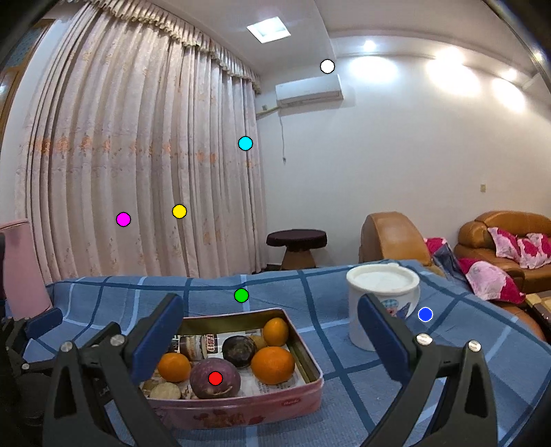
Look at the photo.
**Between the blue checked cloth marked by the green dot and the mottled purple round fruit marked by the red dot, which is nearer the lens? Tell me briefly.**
The mottled purple round fruit is closest.

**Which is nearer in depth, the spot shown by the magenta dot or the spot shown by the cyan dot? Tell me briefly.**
The spot shown by the magenta dot is nearer.

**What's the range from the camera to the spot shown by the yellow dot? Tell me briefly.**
4.7 feet or so.

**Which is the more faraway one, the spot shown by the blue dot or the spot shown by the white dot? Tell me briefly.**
The spot shown by the white dot is more distant.

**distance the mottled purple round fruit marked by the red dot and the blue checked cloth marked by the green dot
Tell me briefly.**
They're about 0.6 feet apart.

